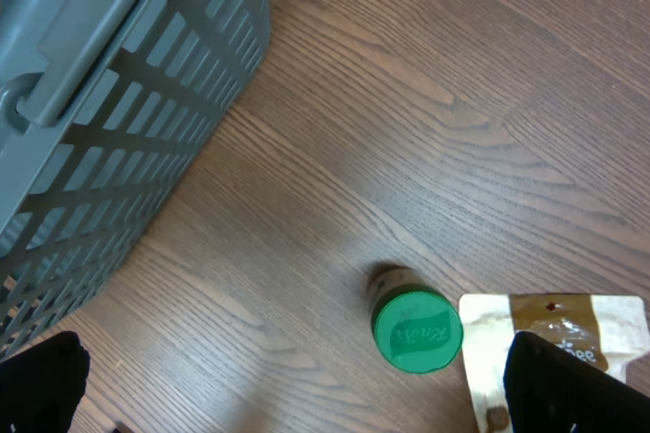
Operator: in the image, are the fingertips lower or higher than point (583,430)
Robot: Higher
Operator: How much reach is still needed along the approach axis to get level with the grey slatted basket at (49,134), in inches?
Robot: 2.7 inches
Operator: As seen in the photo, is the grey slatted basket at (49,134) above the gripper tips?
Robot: Yes
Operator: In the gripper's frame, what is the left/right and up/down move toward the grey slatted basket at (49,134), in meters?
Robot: Left by 0.082 meters, up by 0.037 meters
